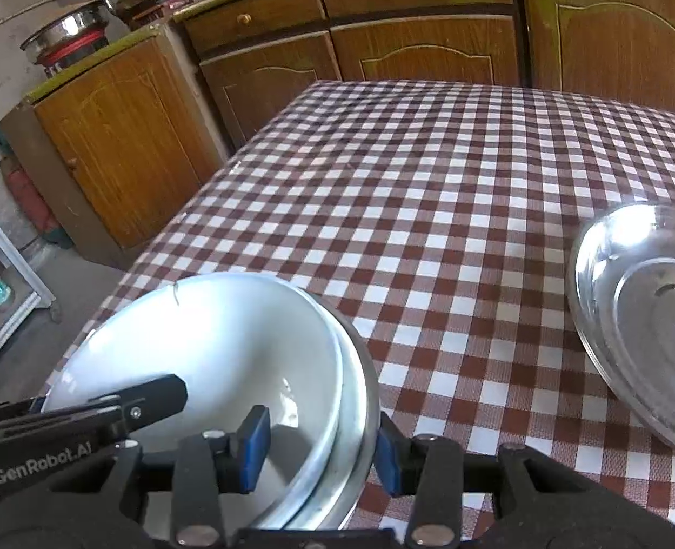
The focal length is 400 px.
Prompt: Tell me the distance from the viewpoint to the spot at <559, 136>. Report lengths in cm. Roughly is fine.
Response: 38 cm.

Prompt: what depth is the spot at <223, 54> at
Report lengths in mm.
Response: 844 mm.

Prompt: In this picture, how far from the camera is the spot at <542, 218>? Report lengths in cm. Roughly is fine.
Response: 30 cm.

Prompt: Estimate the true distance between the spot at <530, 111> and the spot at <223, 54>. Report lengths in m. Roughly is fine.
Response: 0.73 m.

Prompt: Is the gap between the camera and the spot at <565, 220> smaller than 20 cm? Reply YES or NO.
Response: NO.

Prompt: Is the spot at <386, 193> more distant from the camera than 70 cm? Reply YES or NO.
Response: NO.

